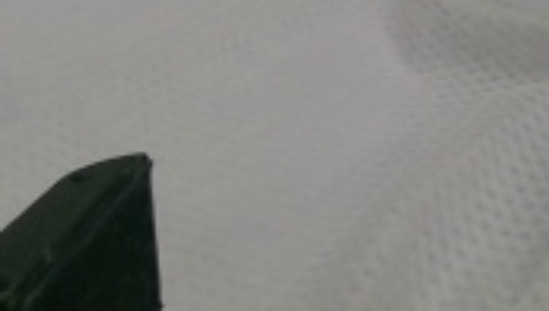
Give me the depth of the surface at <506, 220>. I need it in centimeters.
I'd say 24 centimeters.
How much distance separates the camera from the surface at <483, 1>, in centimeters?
Somewhere near 34 centimeters.
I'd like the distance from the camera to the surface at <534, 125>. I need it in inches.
11 inches.
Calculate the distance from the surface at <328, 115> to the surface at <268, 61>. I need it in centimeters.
It's about 5 centimeters.
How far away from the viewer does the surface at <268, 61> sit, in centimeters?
31 centimeters from the camera.
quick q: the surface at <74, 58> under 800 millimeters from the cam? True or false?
true
